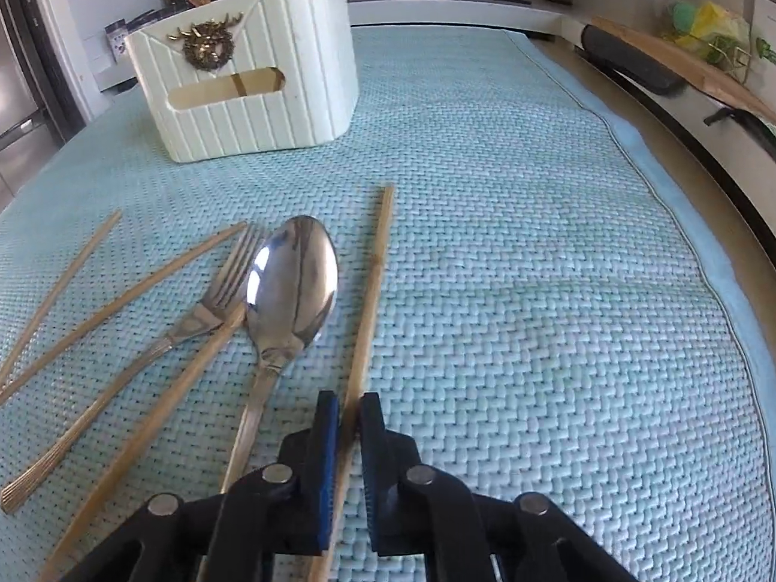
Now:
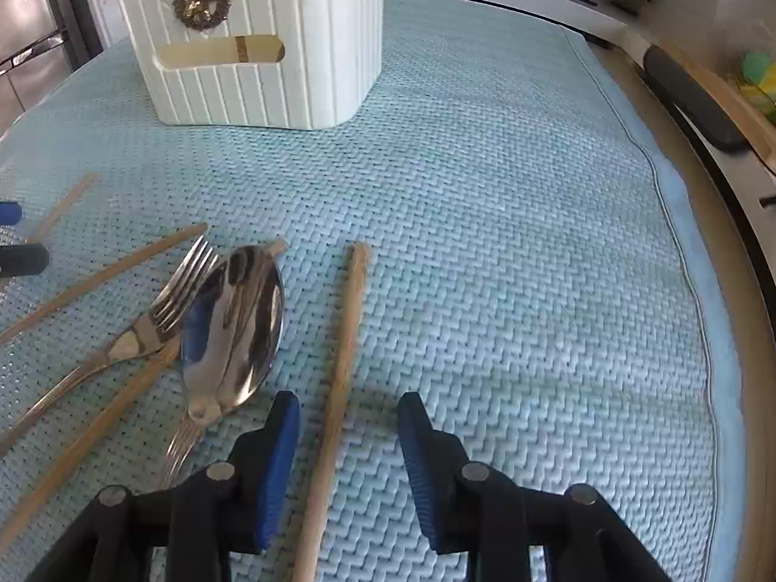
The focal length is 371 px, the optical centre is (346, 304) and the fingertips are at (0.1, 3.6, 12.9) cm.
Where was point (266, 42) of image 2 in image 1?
[267, 75]
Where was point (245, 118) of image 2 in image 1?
[255, 144]
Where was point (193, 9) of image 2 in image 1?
[204, 52]
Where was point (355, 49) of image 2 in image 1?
[340, 72]
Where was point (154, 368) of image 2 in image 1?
[221, 336]
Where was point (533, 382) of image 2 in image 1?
[549, 284]
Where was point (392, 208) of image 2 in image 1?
[400, 187]
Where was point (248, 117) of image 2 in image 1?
[258, 143]
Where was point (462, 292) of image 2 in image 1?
[472, 234]
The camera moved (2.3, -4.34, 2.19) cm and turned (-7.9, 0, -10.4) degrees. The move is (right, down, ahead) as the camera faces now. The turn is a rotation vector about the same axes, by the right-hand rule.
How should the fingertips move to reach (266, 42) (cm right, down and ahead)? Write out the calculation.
Match in image 1: (267, 75)
Lens distortion: significant, but it mostly cancels in the depth
With the camera's turn undone = (267, 75) rotated by (7.9, 0, 10.4) degrees = (311, -15)
Shift in y = -15 - 42 = -57 px
Pixels from centre = -15 - 304 = -319 px
Depth = (focal length * move down - pixels from centre * move ahead) / shift = (371 * (-4.34) - (-319) * 2.19) / (-57) = (-1610.14 - (-698.61)) / (-57) = -911.53 / (-57) = 16.0 cm
Right of the camera: about -4.3 cm
Down from the camera: about -14.2 cm
From the fingertips = (right, down, depth) - fingertips = (-4.3, -14.2, 16.0) - (0.1, 3.6, 12.9) = (-4.4, -17.8, 3.1) cm
Between the fingers? no
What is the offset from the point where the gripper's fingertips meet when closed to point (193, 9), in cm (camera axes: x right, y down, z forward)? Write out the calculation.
Match in image 1: (204, 52)
Lens distortion: too large to triangulate
Estimated depth: about 14.3 cm
Right of the camera: about -8.5 cm
Down from the camera: about -16.4 cm
From the fingertips = (right, down, depth) - fingertips = (-8.5, -16.4, 14.3) - (0.1, 3.6, 12.9) = (-8.6, -20.0, 1.4) cm
Between the fingers? no
